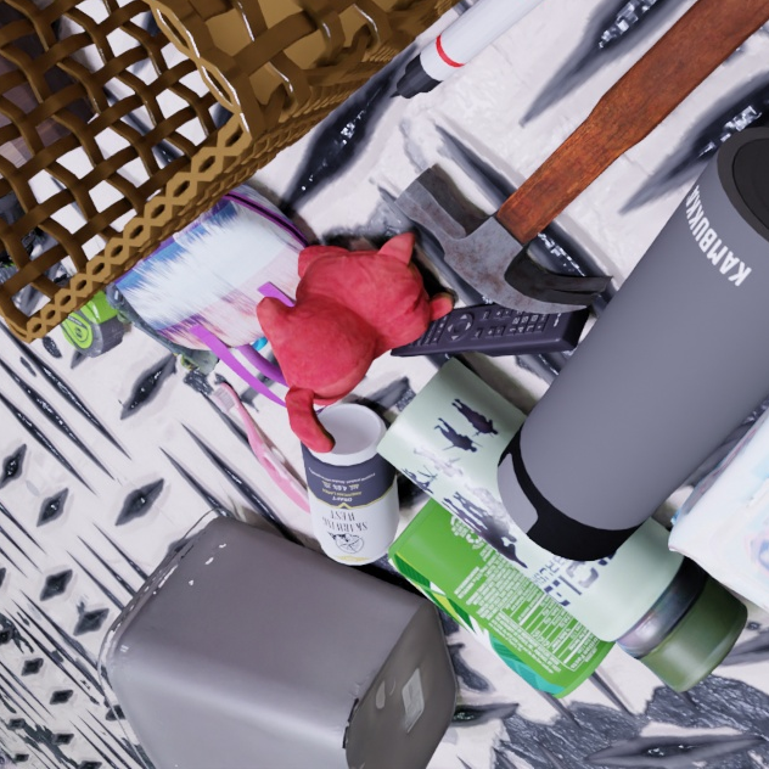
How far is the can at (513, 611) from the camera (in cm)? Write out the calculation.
Edge pixels: (403, 529), (588, 678)
Physical span parallel to the image plane ~ 15.6 cm
Span in the image = sqrt((588 - 403)**2 + (678 - 529)**2) = 238 px
Focal length ~ 1120 px
Depth = focal length * physical span / span in the image = 1120 * 15.6 / 238 = 73.4 cm
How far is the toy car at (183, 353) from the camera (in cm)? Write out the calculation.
Edge pixels: (105, 293), (211, 368)
Physical span parallel to the image plane ~ 9.8 cm
Span in the image = sqrt((211 - 105)**2 + (368 - 293)**2) = 130 px
Depth = focal length * physical span / span in the image = 1120 * 9.8 / 130 = 84.4 cm
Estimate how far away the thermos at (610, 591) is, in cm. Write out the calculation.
Edge pixels: (412, 400), (723, 659)
Physical span parallel to the image plane ~ 24.3 cm
Span in the image = sqrt((723 - 412)**2 + (659 - 400)**2) = 405 px
Depth = focal length * physical span / span in the image = 1120 * 24.3 / 405 = 67.2 cm
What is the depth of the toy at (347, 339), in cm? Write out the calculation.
Edge pixels: (414, 244), (284, 398)
Physical span parallel to the image plane ~ 11.7 cm
Span in the image = sqrt((414 - 284)**2 + (398 - 244)**2) = 202 px
Depth = focal length * physical span / span in the image = 1120 * 11.7 / 202 = 64.9 cm
